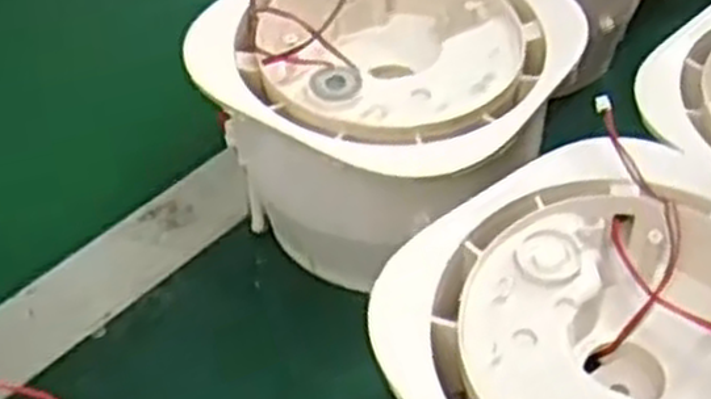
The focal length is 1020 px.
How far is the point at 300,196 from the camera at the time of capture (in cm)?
40.8

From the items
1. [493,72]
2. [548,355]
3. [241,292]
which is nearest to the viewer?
[548,355]

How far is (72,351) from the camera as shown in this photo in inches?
16.78

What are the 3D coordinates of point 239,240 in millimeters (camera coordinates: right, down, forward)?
(-50, 18, 461)

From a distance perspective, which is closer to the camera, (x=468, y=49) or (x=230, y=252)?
(x=468, y=49)

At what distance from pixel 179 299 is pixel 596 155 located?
187 millimetres

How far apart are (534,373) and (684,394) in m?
0.054

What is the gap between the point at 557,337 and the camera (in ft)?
1.012

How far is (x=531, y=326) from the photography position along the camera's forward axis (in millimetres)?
310

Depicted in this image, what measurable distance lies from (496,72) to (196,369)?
0.534 ft

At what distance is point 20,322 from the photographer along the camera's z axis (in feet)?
1.424

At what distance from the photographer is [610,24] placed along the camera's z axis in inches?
19.21

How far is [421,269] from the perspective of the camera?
0.321 metres

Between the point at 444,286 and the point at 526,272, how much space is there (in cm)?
2.7

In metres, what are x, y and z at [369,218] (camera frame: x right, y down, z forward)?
(0.006, 0.007, 0.396)

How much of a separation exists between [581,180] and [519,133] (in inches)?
1.60

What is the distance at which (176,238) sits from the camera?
0.464m

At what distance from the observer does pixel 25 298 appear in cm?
44.2

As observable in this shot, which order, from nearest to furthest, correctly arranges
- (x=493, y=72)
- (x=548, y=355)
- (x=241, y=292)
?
(x=548, y=355), (x=493, y=72), (x=241, y=292)

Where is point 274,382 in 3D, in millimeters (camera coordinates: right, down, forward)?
(-30, 68, 397)

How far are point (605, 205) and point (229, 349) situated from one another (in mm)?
161

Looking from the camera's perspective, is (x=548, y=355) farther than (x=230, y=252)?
No
